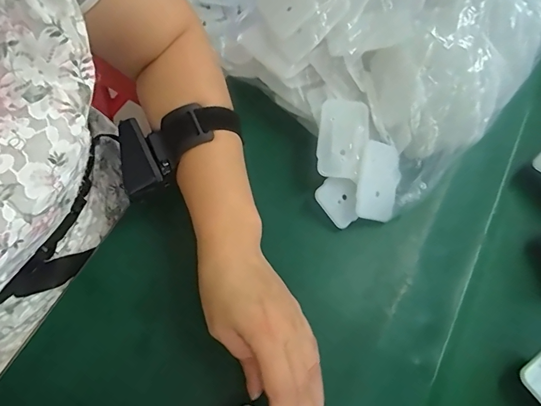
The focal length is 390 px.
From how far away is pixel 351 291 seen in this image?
334 mm

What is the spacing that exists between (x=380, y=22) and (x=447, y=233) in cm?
19.7

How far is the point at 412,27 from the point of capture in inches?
12.19

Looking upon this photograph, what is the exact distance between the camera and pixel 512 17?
32.1 cm

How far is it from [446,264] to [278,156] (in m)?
0.183

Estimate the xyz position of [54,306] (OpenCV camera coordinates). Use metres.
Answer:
(-0.177, 0.085, 0.318)

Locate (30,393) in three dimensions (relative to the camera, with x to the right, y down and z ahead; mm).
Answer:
(-185, 147, 299)

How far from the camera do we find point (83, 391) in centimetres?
30.4

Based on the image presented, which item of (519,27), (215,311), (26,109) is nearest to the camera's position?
(26,109)

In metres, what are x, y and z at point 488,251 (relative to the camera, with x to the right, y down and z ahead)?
(0.206, 0.046, 0.367)

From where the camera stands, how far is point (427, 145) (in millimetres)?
313

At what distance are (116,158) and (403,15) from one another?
29.2cm

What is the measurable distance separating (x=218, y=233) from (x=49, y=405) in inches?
7.49

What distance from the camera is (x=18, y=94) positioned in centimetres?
19.6

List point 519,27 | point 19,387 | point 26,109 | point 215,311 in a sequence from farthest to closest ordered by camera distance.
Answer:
point 519,27 → point 19,387 → point 215,311 → point 26,109

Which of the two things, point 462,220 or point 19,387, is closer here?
point 19,387

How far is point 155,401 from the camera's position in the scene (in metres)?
0.304

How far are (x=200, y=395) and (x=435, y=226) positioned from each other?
0.254m

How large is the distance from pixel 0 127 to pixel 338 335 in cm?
28.0

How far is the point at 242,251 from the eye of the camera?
0.279 metres

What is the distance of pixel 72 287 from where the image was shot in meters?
0.324

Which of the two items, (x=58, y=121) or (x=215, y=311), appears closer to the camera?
(x=58, y=121)

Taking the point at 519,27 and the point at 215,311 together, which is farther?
the point at 519,27
